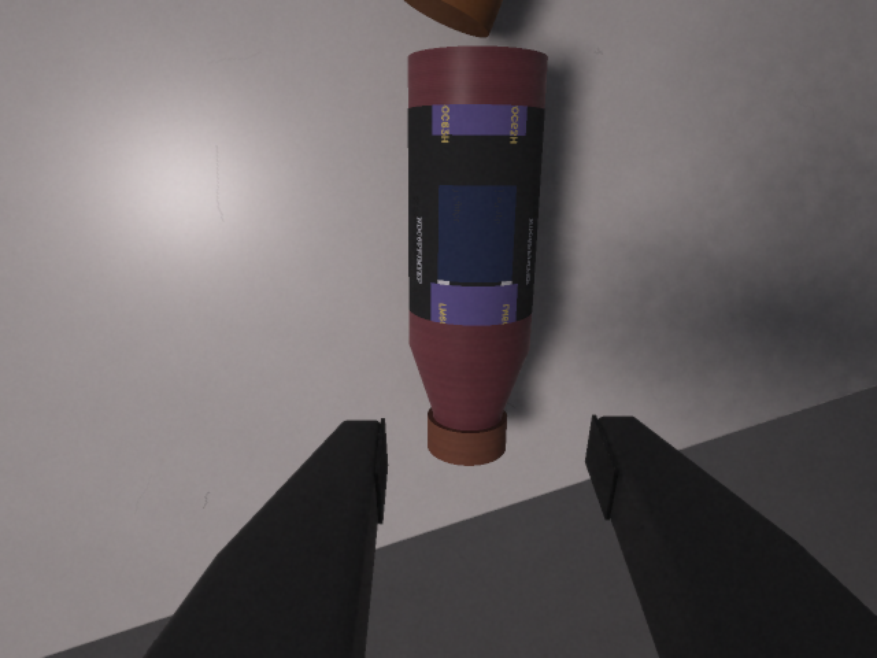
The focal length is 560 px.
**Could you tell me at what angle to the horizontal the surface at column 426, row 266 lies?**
roughly 45°

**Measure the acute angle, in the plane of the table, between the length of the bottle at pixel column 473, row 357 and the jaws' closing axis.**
roughly 89°

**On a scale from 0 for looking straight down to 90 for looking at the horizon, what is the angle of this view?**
roughly 17°

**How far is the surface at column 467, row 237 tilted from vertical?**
roughly 83°

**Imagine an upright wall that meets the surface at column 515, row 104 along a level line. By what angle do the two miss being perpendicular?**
roughly 29°

